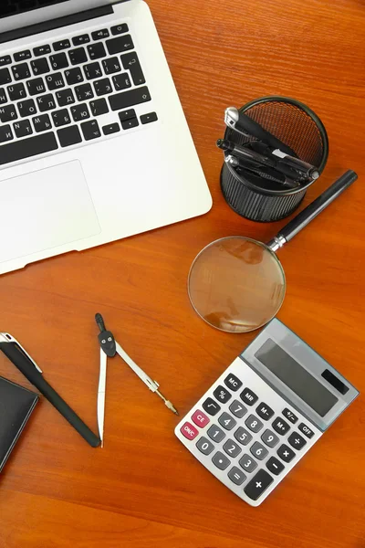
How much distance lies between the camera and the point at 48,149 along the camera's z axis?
1.91 feet

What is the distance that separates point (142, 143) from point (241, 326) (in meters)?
0.24

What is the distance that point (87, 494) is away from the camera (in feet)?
1.83

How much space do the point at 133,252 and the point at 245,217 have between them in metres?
0.14

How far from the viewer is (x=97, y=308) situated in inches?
23.2

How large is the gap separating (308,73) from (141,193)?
25 cm

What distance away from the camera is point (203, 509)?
55 cm

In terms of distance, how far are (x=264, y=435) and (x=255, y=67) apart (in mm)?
429

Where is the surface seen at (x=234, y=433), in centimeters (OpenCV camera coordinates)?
(6, 17, 55)

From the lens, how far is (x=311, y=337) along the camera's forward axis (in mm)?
583

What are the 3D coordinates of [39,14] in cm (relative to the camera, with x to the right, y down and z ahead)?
(-16, -30, 59)

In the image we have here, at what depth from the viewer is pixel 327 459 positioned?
0.56 meters

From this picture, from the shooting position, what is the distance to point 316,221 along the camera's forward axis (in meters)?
0.60

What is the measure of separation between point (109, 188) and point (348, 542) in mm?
465

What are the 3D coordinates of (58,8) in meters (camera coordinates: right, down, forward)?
(-0.14, -0.30, 0.59)

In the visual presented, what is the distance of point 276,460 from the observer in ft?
1.77

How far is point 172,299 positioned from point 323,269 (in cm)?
18

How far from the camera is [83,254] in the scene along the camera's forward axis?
60 centimetres
